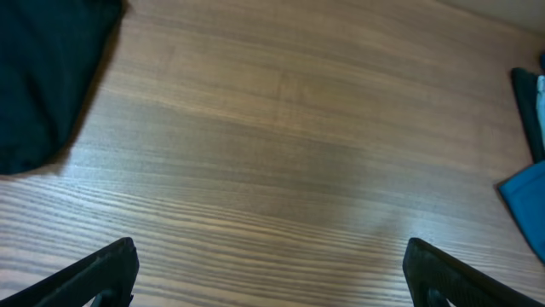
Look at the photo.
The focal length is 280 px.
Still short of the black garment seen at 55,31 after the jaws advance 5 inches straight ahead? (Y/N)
Y

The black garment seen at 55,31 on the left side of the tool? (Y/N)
Y

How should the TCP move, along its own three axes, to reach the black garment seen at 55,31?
10.6 inches left, then 2.4 inches up, then 11.7 inches forward

